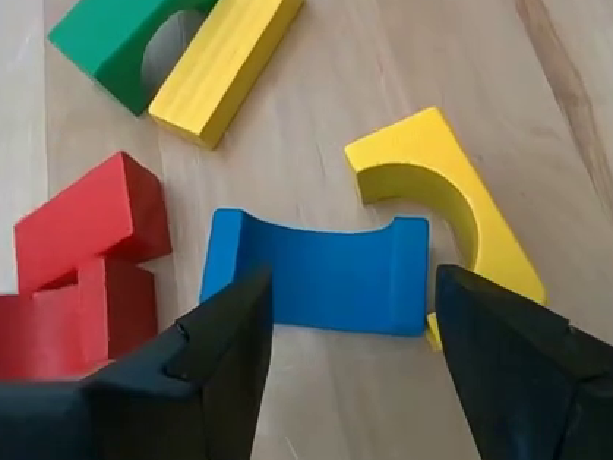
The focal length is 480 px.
- If this photo were printed on thin paper and held up to a light, would the yellow bar look to the right or left of the green arch when seen from the back?
- left
- If the arm slides the blue arched block near (322,273) to the left in the image, does that move it toward or away from the yellow arch block near (446,194)?
- away from
- To stack the yellow arch block near (446,194) on top of the green arch, which way across the picture must the yellow arch block near (446,194) be moved, left or right?
- left
- Calling sorted(objects, key=lambda o: o.y) on pixel coordinates with y pointing down, which is last, the blue arched block near (322,273) or the yellow bar?
- the blue arched block
- Moving a pointer leftward across the image, is the yellow bar reached after the blue arched block near (322,273)?
- yes
